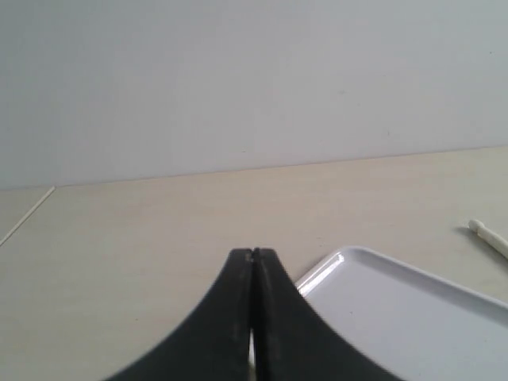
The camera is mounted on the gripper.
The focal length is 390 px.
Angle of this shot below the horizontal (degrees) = 28
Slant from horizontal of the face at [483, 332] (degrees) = 1
